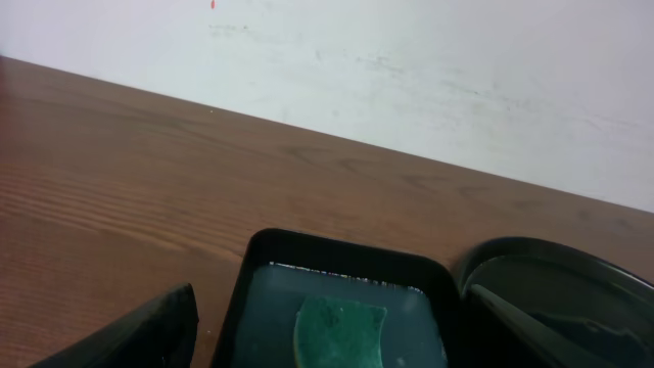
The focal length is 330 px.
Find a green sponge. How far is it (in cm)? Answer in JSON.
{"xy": [337, 336], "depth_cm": 23.8}
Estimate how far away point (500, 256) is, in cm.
40.5
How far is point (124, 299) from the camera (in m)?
0.252
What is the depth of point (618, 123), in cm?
59.4
